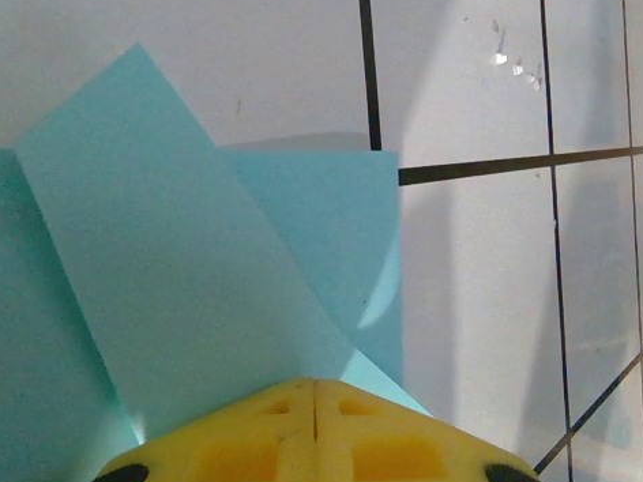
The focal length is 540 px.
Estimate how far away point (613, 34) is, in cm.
24.1
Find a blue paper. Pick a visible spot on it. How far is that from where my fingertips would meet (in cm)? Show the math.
Where the fingertips would meet: pixel (308, 407), depth ≈ 9.4 cm
Blue paper: pixel (203, 313), depth ≈ 8.2 cm
Forward = object depth - fingertip depth = 8.2 - 9.4 = -1.2 cm
Right of the fingertips ≈ -1.6 cm
Down from the fingertips ≈ -1.9 cm
Distance = √(forward² + right² + down²) = √((-1.2)² + (-1.6)² + (-1.9)²) = 2.8 cm
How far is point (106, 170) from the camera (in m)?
0.07
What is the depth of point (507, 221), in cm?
16.2
